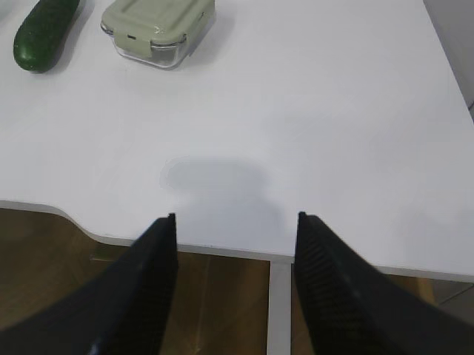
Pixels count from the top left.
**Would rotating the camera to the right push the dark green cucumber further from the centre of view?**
Yes

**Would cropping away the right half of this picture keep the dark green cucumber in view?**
Yes

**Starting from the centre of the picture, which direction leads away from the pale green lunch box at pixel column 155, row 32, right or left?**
Right

